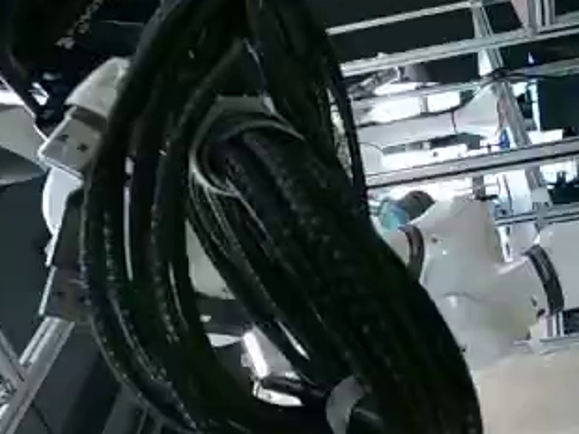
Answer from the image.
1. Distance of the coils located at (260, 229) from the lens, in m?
0.181
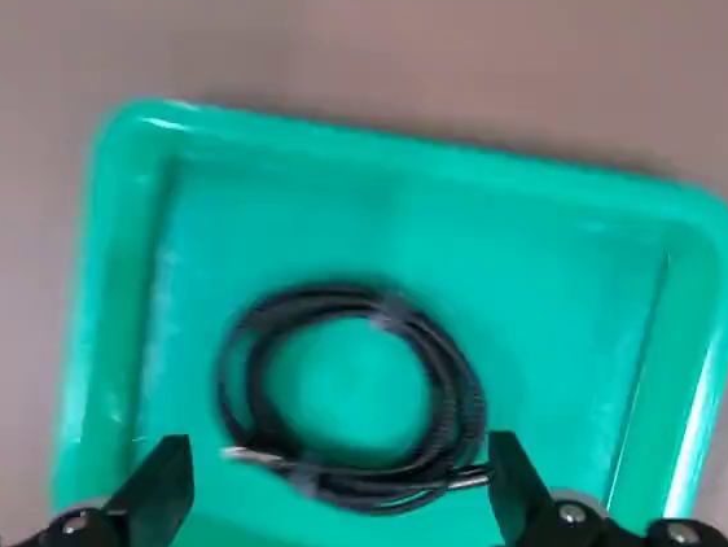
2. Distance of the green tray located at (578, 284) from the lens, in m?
0.268
